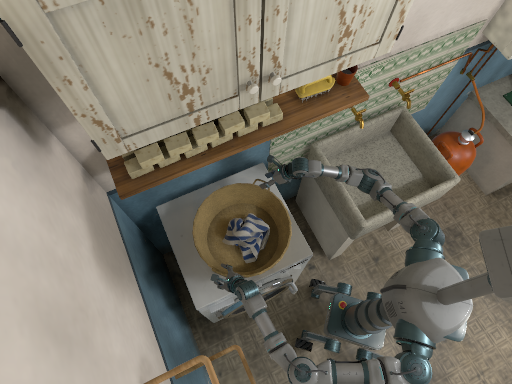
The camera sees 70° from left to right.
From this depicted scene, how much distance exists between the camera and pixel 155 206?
6.213 ft

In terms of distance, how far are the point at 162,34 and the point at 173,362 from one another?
1250 millimetres

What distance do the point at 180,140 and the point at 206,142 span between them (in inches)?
3.51

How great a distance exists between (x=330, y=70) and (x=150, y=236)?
155.9cm

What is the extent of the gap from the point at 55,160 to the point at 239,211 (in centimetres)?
91.9

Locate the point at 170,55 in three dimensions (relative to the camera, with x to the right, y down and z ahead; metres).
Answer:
(-0.180, -0.287, 0.762)

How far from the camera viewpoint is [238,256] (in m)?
1.715

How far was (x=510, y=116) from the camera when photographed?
243.1 centimetres

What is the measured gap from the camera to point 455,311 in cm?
113.4

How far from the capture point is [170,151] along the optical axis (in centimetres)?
120.6

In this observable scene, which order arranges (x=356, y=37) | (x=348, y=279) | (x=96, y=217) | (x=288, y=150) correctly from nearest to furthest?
(x=356, y=37) < (x=96, y=217) < (x=288, y=150) < (x=348, y=279)

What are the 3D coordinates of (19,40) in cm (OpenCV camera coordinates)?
(-38.4, -24.6, 58.9)

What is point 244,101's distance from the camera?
3.288 feet

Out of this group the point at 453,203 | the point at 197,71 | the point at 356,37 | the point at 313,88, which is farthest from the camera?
the point at 453,203

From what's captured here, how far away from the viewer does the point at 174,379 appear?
1352 mm

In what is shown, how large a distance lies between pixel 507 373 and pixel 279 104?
2302 mm

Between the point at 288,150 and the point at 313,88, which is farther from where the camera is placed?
the point at 288,150

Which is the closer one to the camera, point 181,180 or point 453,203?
point 181,180

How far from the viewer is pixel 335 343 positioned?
204.2cm

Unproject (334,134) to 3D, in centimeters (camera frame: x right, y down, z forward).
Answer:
(43.7, -32.0, 201.9)

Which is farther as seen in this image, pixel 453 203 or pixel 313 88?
pixel 453 203

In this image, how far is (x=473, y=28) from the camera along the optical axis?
1.761 m

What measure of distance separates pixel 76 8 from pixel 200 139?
65.2 centimetres
